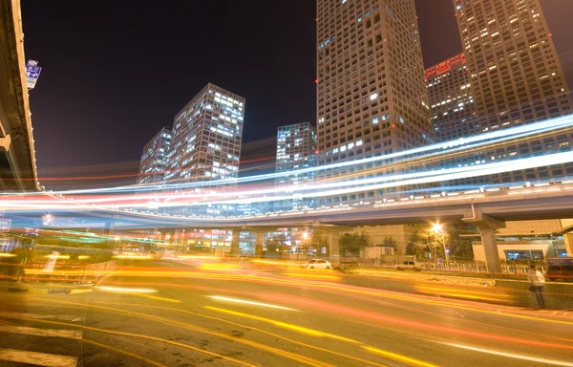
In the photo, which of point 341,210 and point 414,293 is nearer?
point 414,293

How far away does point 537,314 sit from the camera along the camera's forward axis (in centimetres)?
1039

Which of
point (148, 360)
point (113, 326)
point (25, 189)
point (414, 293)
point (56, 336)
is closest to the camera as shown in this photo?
point (148, 360)

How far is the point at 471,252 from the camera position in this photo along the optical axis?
208 ft

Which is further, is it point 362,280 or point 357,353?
point 362,280

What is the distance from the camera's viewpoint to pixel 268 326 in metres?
8.05

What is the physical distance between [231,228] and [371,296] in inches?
2036

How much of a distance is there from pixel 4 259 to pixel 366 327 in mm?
20838

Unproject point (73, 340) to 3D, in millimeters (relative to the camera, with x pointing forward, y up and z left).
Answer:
(6070, -3742, 5084)

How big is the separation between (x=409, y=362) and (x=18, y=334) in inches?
363

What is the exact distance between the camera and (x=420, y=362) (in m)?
5.60

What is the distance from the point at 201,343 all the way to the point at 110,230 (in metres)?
74.3

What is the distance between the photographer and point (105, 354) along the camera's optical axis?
551 centimetres

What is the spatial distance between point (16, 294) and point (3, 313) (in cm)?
417

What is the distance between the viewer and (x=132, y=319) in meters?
8.23

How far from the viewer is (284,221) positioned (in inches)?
2100

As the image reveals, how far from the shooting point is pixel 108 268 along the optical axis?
869 inches

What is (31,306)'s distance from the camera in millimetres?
9016

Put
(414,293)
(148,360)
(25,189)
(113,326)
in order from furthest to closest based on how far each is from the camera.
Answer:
(25,189) → (414,293) → (113,326) → (148,360)

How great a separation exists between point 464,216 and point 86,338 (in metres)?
39.9

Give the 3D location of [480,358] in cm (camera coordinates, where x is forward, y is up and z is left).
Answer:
(597, -410, -455)

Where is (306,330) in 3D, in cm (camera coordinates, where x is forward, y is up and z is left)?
(775, -446, -60)

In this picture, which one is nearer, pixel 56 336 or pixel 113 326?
pixel 56 336
